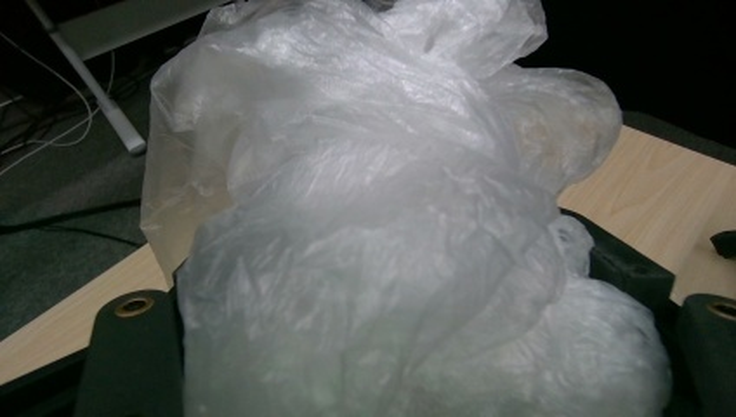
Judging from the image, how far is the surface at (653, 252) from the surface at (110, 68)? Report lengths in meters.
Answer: around 2.136 meters
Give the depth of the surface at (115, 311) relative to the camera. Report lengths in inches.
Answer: around 2.7 inches
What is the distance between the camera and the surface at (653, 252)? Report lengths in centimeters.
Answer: around 35.0 centimeters
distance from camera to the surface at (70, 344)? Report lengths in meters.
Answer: around 0.338 meters
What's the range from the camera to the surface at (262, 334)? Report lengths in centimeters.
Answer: around 6.1 centimeters
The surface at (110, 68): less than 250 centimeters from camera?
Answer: yes
